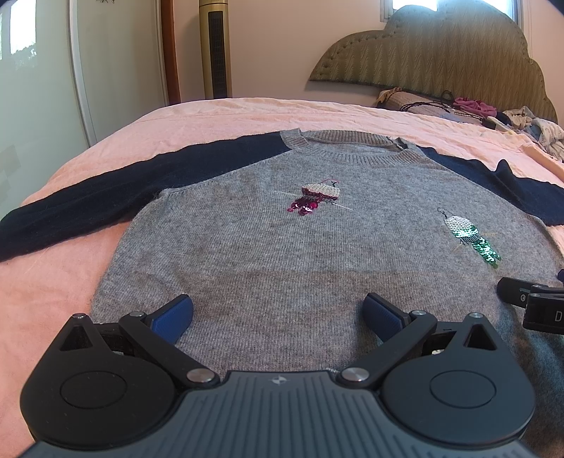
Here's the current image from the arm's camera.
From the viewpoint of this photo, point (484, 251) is seventeen centimetres away.
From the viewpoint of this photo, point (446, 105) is one hundred centimetres away.
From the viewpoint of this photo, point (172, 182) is twenty-three centimetres away.
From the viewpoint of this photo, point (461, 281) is fifteen centimetres away.
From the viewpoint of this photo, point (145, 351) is seven centimetres away.
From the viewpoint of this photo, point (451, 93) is one hundred fifteen centimetres away.
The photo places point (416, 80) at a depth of one hundred fourteen centimetres.
